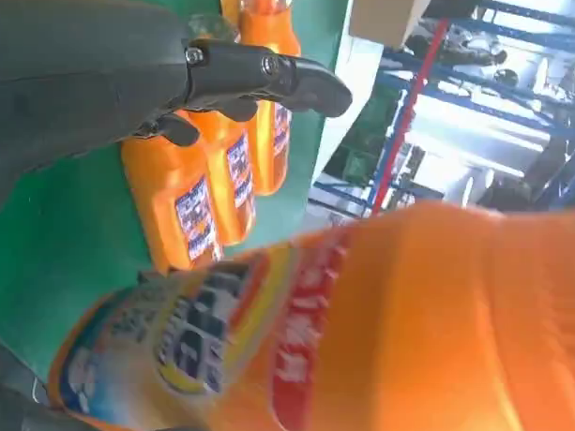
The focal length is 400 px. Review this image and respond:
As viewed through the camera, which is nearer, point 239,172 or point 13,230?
point 13,230

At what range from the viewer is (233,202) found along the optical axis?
474mm

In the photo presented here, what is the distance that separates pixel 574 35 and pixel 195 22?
8.824ft

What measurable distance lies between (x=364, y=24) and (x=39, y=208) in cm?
75.3

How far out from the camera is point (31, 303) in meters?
0.309

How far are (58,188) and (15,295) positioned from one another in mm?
88

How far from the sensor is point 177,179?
0.346m

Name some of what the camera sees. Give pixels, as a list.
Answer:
- bottle (421, 332)

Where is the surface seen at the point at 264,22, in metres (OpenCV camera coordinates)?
(-0.024, -0.195, 0.405)

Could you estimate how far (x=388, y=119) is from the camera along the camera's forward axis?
2544 mm

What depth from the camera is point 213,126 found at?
0.386 meters

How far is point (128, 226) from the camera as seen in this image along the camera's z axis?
0.399 m

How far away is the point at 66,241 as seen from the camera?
0.324 metres

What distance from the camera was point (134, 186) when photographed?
34.8cm

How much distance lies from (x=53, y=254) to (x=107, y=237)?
0.064 m

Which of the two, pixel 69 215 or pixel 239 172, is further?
pixel 239 172

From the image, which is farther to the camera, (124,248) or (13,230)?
(124,248)

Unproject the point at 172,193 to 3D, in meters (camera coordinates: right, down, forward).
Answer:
(-0.102, -0.019, 0.349)
